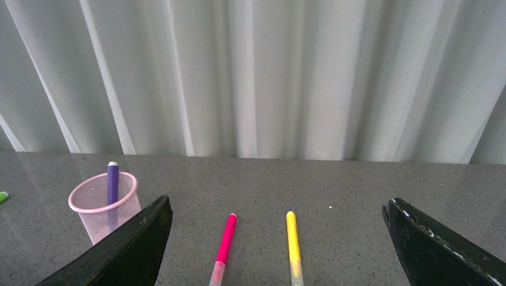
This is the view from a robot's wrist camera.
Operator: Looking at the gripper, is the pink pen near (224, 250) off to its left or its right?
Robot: left
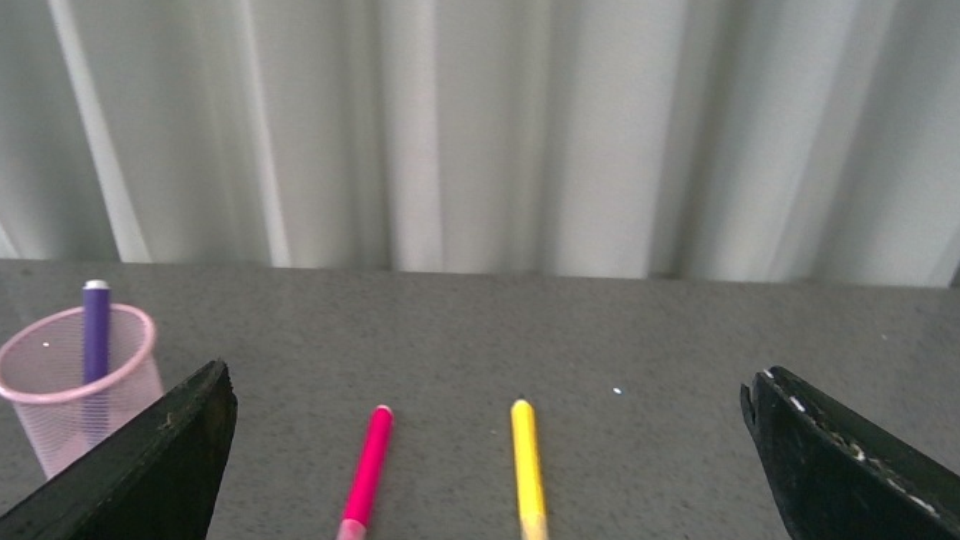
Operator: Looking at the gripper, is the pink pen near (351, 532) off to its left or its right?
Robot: left
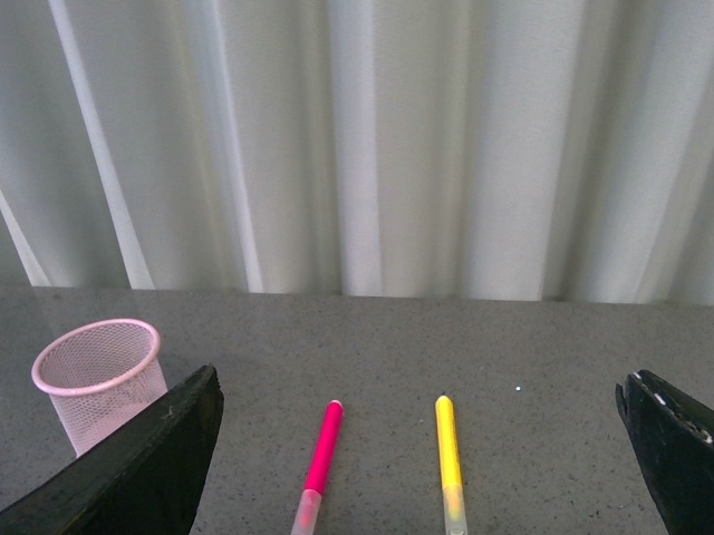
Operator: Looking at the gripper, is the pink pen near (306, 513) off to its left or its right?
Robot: left
